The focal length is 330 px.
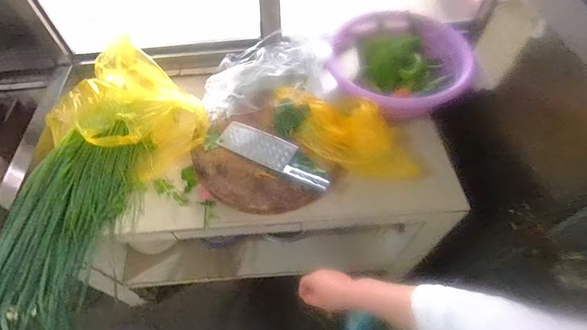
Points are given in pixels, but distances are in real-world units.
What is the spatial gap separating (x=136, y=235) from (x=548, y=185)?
1.166m

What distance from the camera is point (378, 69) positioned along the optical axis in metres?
0.872

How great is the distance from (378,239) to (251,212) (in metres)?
0.502

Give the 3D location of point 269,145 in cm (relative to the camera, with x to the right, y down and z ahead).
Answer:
(-6.1, -5.0, 82.1)

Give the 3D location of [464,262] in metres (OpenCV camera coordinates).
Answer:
(0.461, 0.262, 0.937)

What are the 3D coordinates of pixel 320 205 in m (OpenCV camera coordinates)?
(0.059, 0.092, 0.762)

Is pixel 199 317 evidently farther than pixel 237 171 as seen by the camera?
Yes

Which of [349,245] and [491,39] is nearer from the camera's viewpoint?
[491,39]

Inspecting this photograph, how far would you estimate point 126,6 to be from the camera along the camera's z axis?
3.178ft

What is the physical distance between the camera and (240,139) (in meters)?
0.834

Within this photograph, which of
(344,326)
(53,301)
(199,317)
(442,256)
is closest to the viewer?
(53,301)

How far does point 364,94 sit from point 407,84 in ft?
0.488

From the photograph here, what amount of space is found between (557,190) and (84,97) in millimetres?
1373

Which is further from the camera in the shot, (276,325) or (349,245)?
(276,325)

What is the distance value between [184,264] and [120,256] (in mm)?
220

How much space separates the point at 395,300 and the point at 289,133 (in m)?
0.457

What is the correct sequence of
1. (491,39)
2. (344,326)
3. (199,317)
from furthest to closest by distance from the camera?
(199,317), (344,326), (491,39)

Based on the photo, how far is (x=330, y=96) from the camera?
91.5 cm

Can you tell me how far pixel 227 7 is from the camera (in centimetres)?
98.2

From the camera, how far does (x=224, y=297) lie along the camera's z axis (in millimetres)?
1334

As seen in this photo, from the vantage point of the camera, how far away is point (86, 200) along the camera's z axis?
74.3cm

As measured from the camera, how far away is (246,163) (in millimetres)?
798

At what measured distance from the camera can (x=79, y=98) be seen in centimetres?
84.2
